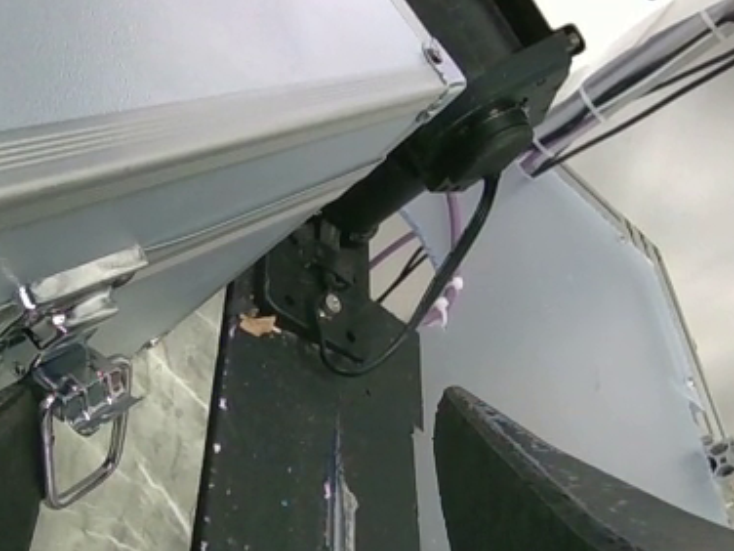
**Question:** What's the distance from my viewpoint to point <692, 294> (inches)? Reply in plain English.
**Answer:** Seen from the camera, point <692, 294> lies at a depth of 42.3 in.

**Question:** Measure how much further back point <619, 249> is relative to point <375, 378>. Report lengths in inches. Reply in plain English.
**Answer:** Point <619, 249> is more remote from the camera than point <375, 378> by 17.0 in.

**Question:** How far off is point <387, 389> from whoever took this picture (inches)? Reply in plain English.
**Answer:** The estimated depth of point <387, 389> from the camera is 15.4 in.

**Question:** Point <100, 172> vs point <287, 325>: is the first one nearer the camera?
**Answer:** yes

**Question:** point <69, 325> further than 3.5 in from cam
**Answer:** yes

